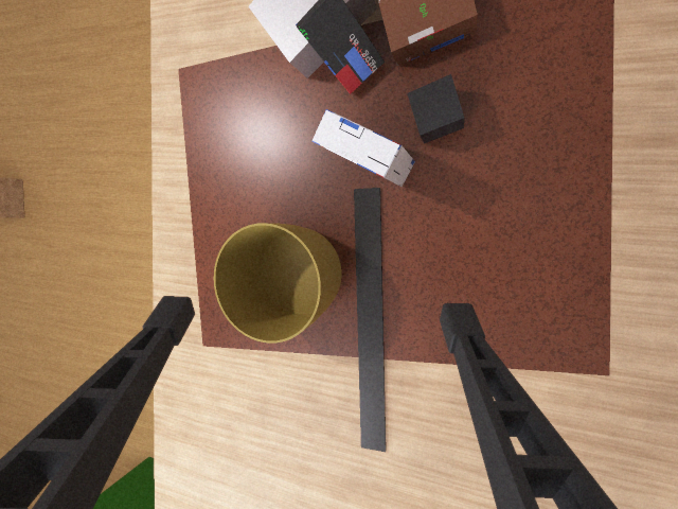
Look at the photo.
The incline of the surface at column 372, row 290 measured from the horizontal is 0 degrees.
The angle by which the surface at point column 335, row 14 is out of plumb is 42 degrees.
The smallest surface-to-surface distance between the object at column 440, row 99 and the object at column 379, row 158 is 0.019 metres.
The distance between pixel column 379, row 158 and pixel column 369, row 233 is 0.111 metres.
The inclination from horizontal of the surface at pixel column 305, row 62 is 90 degrees.
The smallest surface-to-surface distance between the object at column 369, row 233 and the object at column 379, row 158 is 0.010 metres.
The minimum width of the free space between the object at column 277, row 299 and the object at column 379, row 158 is 0.078 metres.
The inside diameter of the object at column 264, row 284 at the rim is 0.109 metres.
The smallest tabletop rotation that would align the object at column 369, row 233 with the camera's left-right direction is 88 degrees.
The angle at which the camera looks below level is 70 degrees.
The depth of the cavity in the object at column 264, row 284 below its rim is 0.075 metres.
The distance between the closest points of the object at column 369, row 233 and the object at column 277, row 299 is 0.017 metres.
